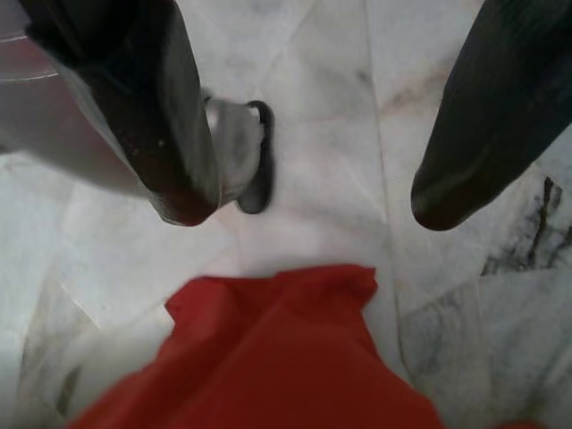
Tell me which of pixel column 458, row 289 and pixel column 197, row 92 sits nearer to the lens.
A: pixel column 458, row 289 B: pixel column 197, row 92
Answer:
B: pixel column 197, row 92
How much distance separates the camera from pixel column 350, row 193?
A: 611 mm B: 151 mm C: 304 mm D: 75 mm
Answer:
A: 611 mm
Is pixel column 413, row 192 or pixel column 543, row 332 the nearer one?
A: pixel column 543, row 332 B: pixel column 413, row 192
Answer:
B: pixel column 413, row 192
